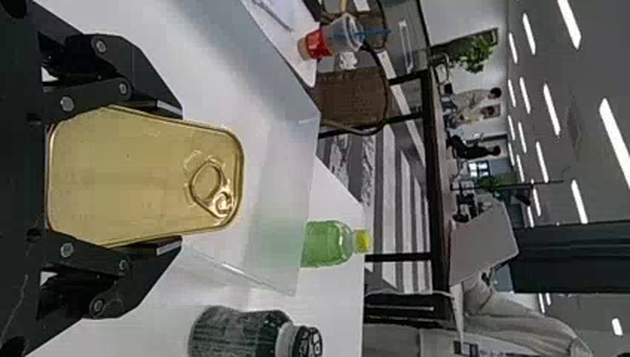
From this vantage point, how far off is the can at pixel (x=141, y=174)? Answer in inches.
5.4 in

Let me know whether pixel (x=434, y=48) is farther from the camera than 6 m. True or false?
True

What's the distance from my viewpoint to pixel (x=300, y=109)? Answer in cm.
48.1 cm

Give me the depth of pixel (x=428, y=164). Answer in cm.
134.3 cm

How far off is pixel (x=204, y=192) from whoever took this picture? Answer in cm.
16.7 cm

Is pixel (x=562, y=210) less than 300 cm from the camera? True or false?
False

